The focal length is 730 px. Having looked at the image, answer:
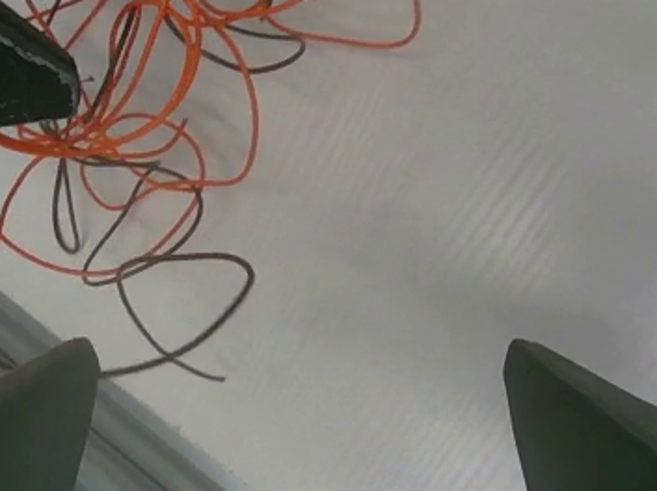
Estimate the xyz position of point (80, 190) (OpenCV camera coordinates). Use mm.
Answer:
(-107, -24, 311)

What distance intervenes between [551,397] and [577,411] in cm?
1.2

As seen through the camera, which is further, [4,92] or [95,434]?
[95,434]

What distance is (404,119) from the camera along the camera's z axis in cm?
26.2

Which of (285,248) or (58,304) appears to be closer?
(285,248)

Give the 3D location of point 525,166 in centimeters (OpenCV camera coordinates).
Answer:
(6.6, -2.6, 24.8)

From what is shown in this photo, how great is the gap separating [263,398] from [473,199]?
0.11 metres

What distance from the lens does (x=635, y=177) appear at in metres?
0.24

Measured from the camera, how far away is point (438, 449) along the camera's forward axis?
0.26 metres

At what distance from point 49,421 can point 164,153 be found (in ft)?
0.62

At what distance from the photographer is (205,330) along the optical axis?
29.0 cm

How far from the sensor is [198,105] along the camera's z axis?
29.1 cm

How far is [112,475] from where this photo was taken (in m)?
0.30

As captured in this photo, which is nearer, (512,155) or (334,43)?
(512,155)

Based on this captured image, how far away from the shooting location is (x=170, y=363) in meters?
0.30

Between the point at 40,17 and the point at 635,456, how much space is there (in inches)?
12.02

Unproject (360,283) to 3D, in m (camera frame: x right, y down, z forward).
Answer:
(0.011, 0.014, 0.268)

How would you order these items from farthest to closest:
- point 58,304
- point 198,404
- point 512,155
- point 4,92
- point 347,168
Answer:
point 58,304 → point 198,404 → point 347,168 → point 512,155 → point 4,92

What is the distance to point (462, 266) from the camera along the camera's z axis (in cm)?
25.5

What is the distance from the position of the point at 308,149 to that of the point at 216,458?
12.8 cm

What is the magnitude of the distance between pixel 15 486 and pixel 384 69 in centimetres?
19.9

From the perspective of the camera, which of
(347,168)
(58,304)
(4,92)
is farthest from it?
(58,304)

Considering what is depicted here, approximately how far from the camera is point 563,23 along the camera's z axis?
24.4cm
